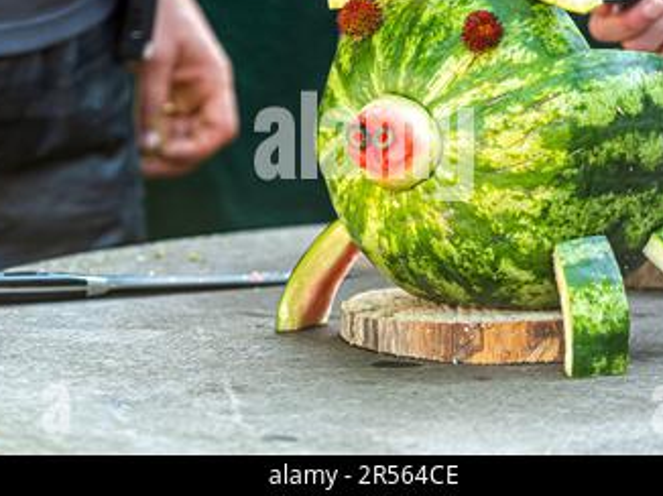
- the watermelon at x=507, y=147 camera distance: 5.3 feet
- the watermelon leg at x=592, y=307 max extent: 0.3 feet
